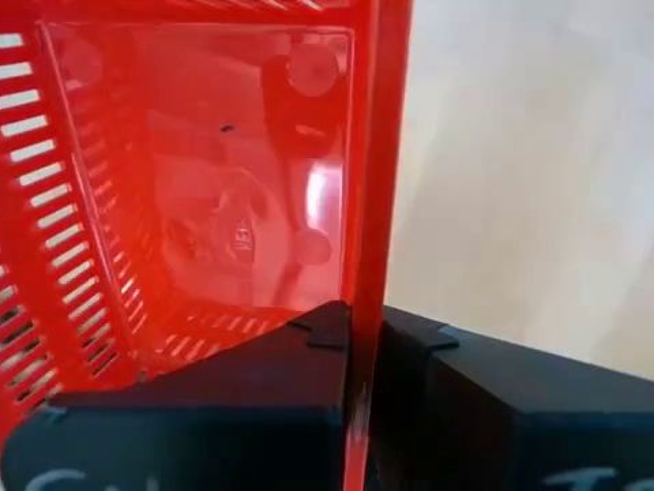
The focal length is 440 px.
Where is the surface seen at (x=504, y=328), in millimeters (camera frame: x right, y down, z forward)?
(109, 51, 274)

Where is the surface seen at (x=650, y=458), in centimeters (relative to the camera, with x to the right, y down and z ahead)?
(2.7, 1.8, 3.7)

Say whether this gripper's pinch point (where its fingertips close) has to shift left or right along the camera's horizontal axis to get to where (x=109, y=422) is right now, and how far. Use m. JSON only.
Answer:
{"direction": "left", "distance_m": 0.023}

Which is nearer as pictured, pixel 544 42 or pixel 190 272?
pixel 190 272

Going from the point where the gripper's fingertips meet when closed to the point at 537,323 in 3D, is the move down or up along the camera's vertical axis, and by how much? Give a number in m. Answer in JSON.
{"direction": "down", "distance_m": 0.028}

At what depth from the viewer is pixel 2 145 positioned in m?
0.148

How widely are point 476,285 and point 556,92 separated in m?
0.120

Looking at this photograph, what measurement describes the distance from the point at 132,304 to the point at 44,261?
1.86 inches

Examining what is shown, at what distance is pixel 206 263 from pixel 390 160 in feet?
0.515

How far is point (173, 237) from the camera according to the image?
20.5 centimetres

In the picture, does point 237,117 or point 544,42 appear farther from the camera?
point 544,42

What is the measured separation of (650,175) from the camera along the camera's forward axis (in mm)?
258

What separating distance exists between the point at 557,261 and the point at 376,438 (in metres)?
0.225

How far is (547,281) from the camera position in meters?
0.269

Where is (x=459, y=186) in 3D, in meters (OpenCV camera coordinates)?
(0.079, -0.035, 0.265)

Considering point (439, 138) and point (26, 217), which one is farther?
point (439, 138)

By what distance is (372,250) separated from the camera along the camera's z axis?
0.074 meters

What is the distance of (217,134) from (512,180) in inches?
6.86

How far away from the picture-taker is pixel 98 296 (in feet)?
0.608

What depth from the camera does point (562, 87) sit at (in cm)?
25.5

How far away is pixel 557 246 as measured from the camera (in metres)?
0.266

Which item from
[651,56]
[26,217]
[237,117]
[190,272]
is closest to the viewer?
[26,217]

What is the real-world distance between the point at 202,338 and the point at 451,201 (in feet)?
0.533

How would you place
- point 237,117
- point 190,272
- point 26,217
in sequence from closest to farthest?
point 26,217
point 237,117
point 190,272

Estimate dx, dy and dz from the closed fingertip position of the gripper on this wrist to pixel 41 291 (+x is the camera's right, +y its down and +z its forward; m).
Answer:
(-0.114, -0.003, 0.052)

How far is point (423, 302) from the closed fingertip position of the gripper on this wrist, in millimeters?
174

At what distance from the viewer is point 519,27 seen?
0.828ft
